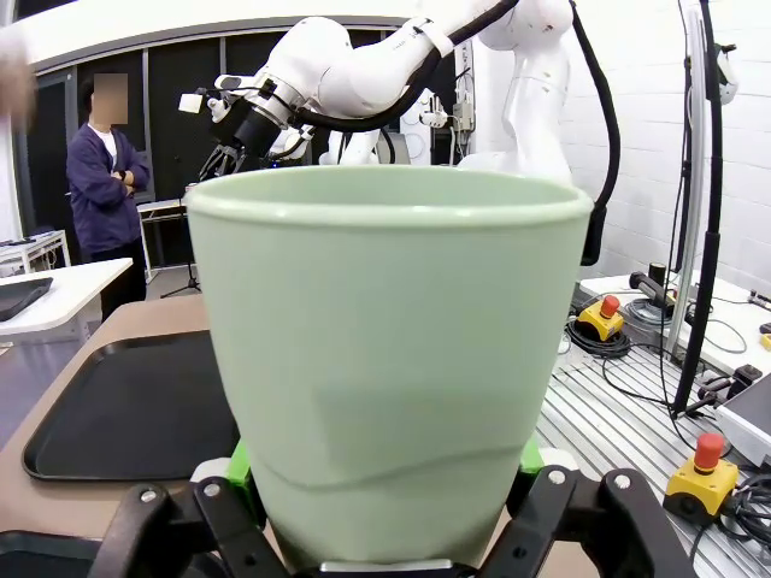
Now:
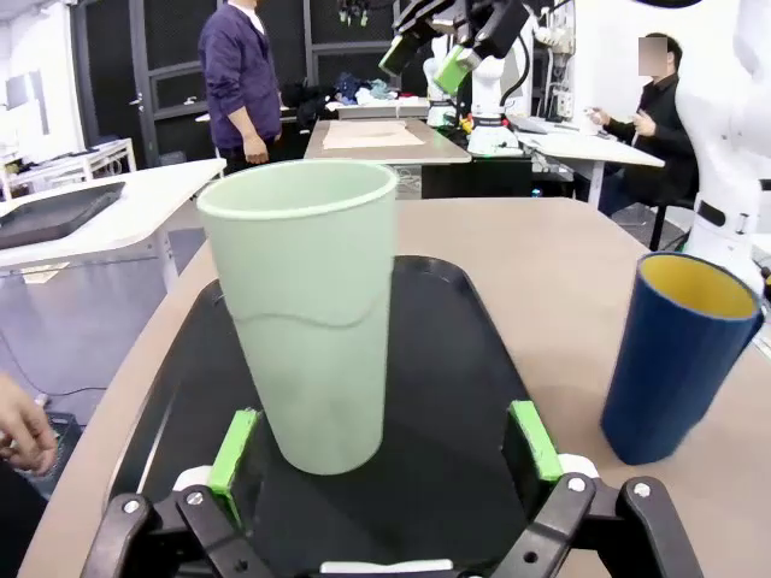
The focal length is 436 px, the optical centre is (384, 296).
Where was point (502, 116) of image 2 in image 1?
hidden
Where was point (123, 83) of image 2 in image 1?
[58, 174]
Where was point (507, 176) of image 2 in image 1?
hidden
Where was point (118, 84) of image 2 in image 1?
[54, 175]
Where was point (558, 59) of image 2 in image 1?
[460, 137]
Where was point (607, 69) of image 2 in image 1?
[505, 141]
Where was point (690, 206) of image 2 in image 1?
hidden
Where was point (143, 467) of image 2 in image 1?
[46, 439]
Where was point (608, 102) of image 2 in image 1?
hidden
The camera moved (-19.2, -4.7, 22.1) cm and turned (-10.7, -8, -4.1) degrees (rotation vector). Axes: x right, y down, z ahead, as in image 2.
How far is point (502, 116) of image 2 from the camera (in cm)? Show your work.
Same point in image 1: hidden, so can't triangulate
Estimated depth ≈ 151.9 cm
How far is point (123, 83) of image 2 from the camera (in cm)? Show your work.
Same point in image 1: (58, 174)
Lens distortion: too large to triangulate
Estimated depth ≈ 361.6 cm
